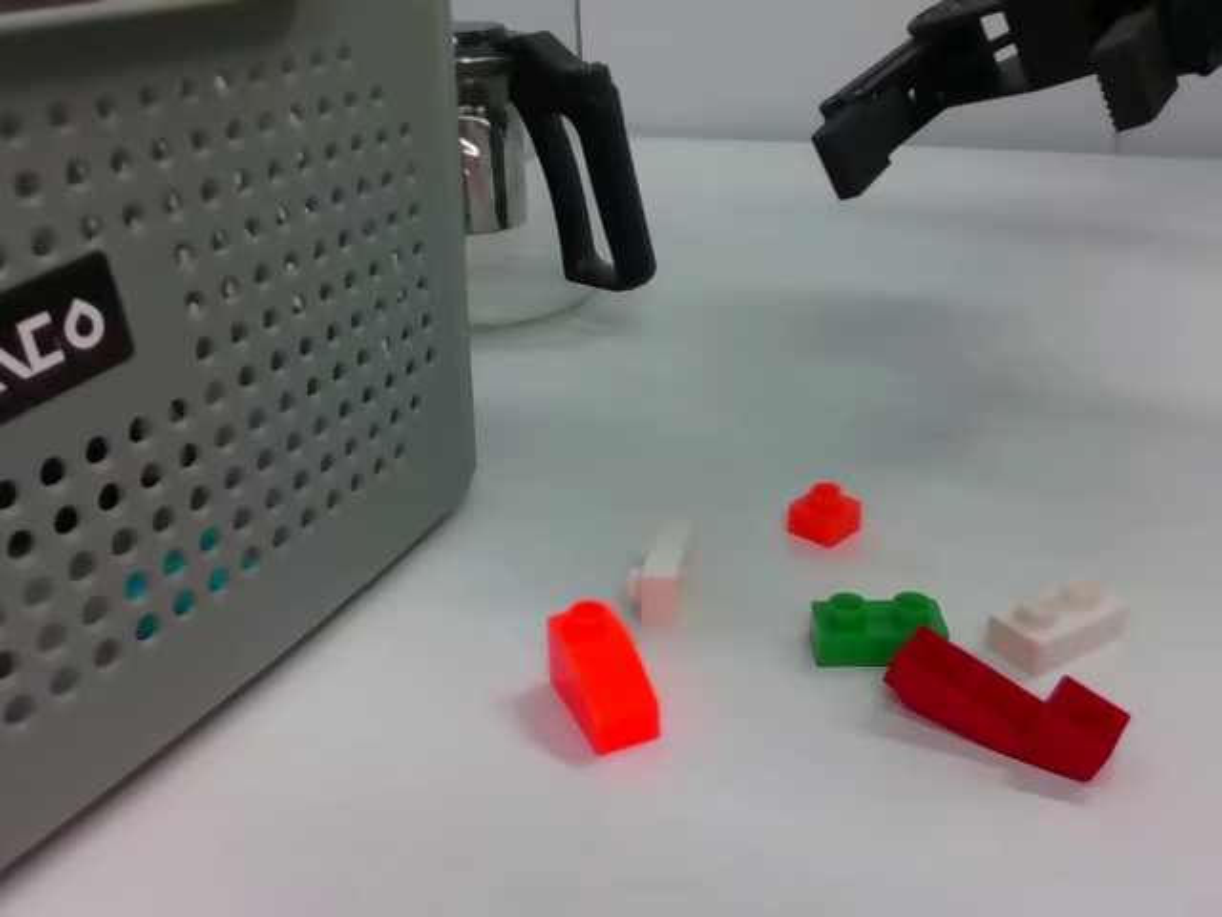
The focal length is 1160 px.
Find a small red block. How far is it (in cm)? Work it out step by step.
Location: (825, 516)
Opposite edges: (794, 501), (858, 526)
Apparent size = √((858 − 794)² + (526 − 501)²) = 69 px
Physical size ≈ 2.0 cm
Depth = focal length × physical size ÷ apparent size = 1160 × 2.0 ÷ 69 = 33.6 cm
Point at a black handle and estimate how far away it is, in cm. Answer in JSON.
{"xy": [554, 85], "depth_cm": 46.8}
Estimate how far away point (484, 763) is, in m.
0.263
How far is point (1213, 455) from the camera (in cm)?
38.5
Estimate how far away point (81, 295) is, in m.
0.218
